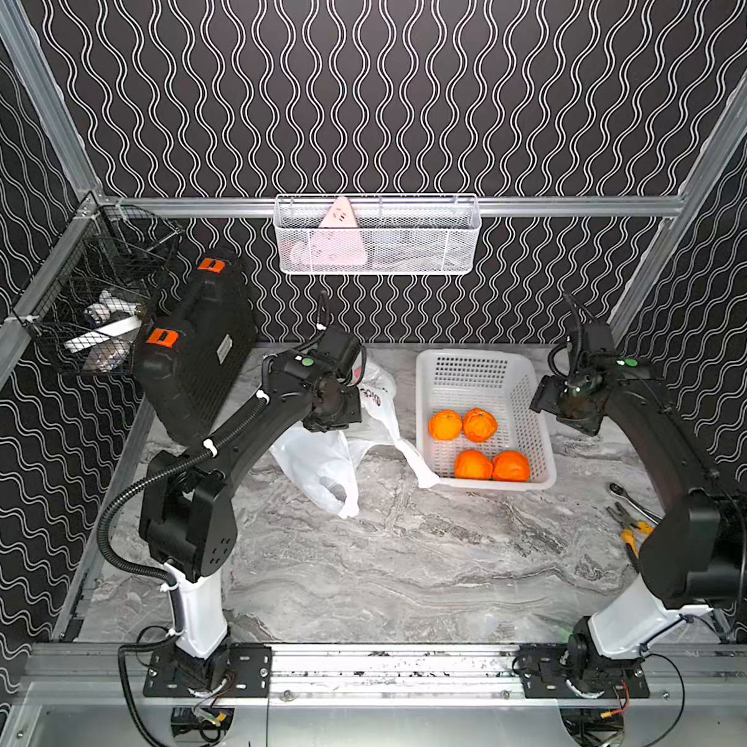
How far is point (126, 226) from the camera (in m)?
0.999
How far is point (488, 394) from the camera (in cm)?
111.2
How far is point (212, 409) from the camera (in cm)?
103.7
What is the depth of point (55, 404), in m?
0.842
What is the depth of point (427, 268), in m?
0.927
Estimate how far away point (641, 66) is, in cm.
78.3
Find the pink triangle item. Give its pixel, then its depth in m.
(338, 241), 0.880 m
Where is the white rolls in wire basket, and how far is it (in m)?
(114, 322), 0.764 m
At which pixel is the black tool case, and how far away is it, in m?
(189, 365), 0.898 m
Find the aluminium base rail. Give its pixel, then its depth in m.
(298, 673), 0.770 m
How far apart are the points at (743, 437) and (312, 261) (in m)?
0.836
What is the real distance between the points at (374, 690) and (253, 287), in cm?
88.0
